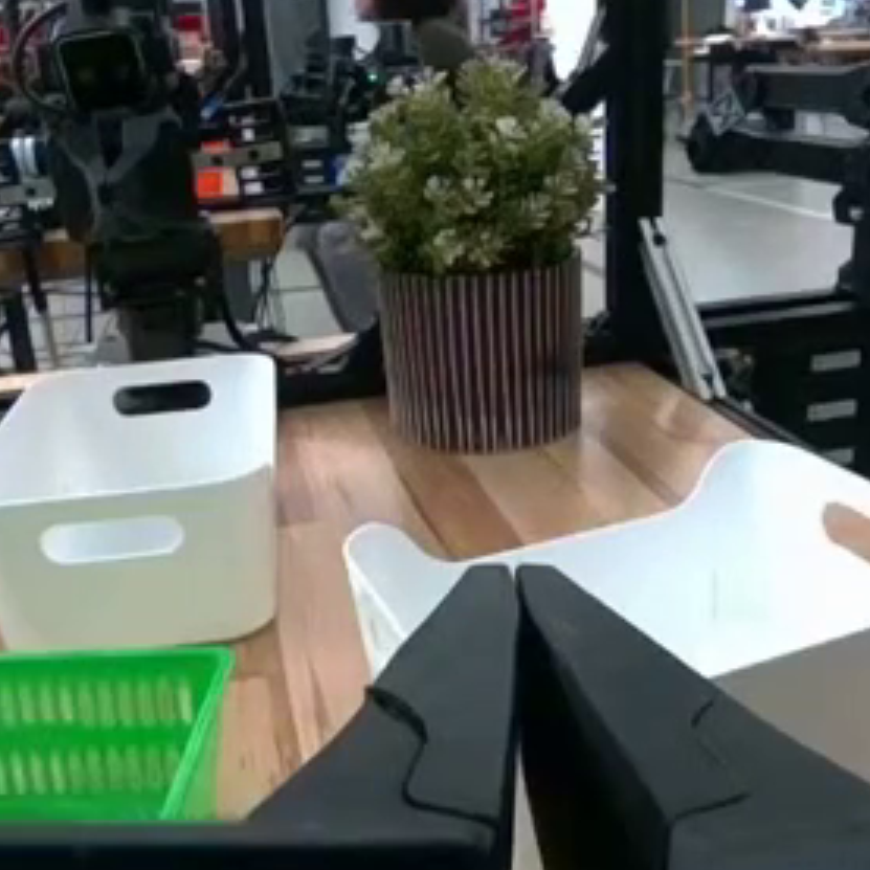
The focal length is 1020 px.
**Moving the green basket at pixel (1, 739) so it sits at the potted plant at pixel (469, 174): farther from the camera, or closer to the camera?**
farther

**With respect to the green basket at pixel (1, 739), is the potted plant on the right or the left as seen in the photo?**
right

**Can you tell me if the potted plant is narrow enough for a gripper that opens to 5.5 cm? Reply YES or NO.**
NO

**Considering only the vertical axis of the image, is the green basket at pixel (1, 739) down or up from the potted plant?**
down

